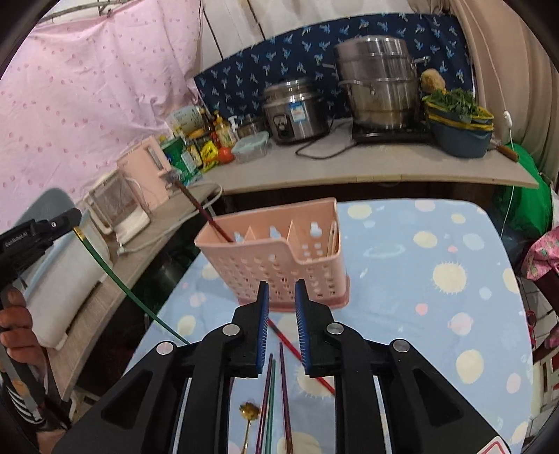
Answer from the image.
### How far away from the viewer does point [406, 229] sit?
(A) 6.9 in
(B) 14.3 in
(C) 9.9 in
B

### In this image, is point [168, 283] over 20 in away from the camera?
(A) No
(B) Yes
B

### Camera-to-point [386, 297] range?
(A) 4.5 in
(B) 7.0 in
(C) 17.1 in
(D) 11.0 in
D

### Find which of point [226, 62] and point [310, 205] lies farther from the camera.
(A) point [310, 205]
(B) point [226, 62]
B

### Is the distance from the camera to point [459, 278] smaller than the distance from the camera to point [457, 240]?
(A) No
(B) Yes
B

